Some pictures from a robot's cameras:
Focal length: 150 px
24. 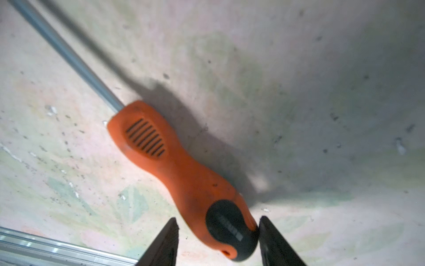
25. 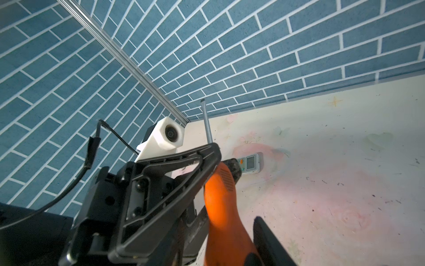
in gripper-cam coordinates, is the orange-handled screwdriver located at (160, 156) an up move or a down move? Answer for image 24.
up
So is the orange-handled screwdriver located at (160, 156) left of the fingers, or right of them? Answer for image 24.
left
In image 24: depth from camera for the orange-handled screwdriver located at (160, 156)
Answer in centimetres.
6.9 centimetres
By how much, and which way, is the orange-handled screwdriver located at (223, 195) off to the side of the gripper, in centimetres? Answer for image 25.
right 0.5 centimetres
